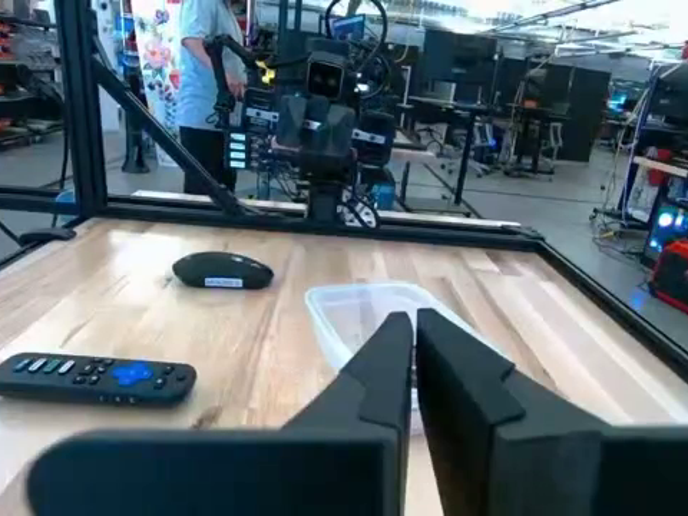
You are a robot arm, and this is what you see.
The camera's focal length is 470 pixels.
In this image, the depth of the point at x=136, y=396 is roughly 0.33 m.
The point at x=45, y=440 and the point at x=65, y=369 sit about 0.06 m from each other.
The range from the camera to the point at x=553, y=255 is 0.72 m.
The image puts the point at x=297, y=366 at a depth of 0.41 m.
